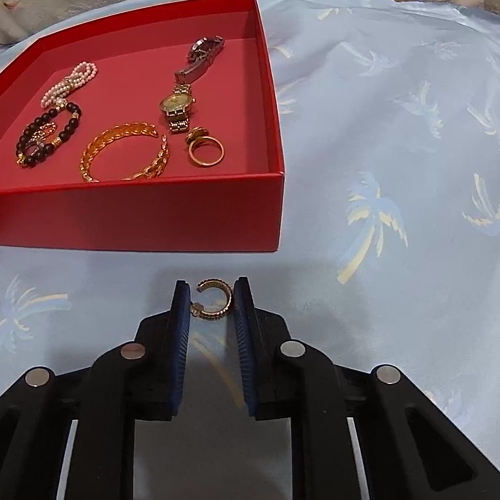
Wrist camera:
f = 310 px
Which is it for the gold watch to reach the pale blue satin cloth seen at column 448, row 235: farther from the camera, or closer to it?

closer

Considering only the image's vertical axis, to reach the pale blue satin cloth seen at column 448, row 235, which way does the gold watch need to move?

down

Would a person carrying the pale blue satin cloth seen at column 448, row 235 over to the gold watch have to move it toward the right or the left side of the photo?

left

